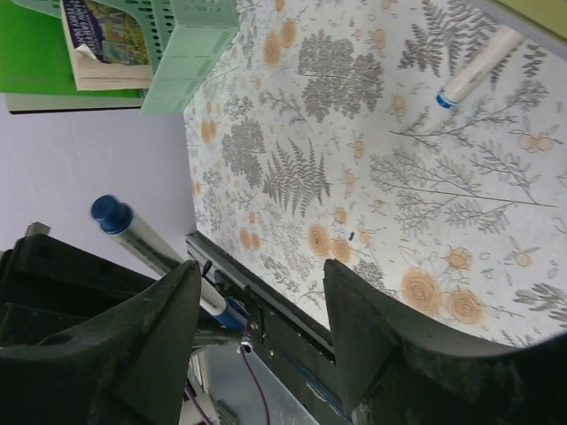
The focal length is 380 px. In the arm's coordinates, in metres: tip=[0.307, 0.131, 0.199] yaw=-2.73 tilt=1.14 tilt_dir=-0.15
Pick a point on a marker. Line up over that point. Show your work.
Marker: at (123, 225)
Going straight down, the gripper lands at: (538, 190)
Offset right in the picture ≈ 0.012 m (measured parallel to the ground, though from here the point appears left of the landing spot)
Offset up in the picture ≈ 0.030 m (measured parallel to the ground, though from here the point appears below the landing spot)
Picture right, in the arm's axes = (cos(yaw), sin(yaw)) = (cos(-2.73), sin(-2.73)) = (-0.916, -0.400)
Picture up, in the arm's axes = (-sin(yaw), cos(yaw)) = (0.400, -0.916)
Move = offset right × picture right + offset up × picture up = 0.012 × (-0.916, -0.400) + 0.030 × (0.400, -0.916) = (0.001, -0.032) m
Goal = tip + move = (0.307, 0.131) + (0.001, -0.032) = (0.308, 0.099) m
Length of the move = √(0.001² + (-0.032)²) = 0.032 m
Lined up to begin with (within 0.02 m)? 0.032 ≥ 0.02, so no
